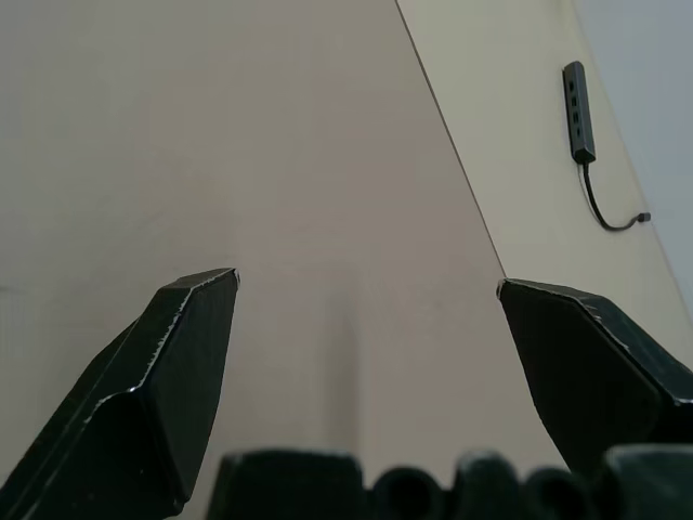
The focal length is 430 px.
For this image, determine the depth of pixel column 579, row 152.
A) 33.6 inches
B) 68.5 inches
C) 16.5 inches
Answer: C)
camera to pixel column 511, row 298 distance pls
A) 7.4 inches
B) 2.0 inches
C) 1.0 inches
D) 3.8 inches
Answer: D)
I'd like to know how much farther pixel column 587, row 27 is than pixel column 286, row 270 from where the camera is.
A) 7.6 inches
B) 15.3 inches
Answer: B)
Given pixel column 596, row 59 and pixel column 417, row 326, return the one farther from the camera.
A) pixel column 417, row 326
B) pixel column 596, row 59
Answer: B)
What's the camera's distance to pixel column 420, row 311?
A) 3.7 inches
B) 17.8 inches
C) 8.1 inches
Answer: C)
Measure how far pixel column 286, row 270 and pixel column 417, row 326 are from each other.
A) 1.6 inches
B) 2.9 inches
C) 8.8 inches
D) 5.0 inches
Answer: B)
How far is pixel column 587, row 27 located from pixel column 579, row 152?
A) 10.2 inches
B) 5.2 inches
Answer: A)
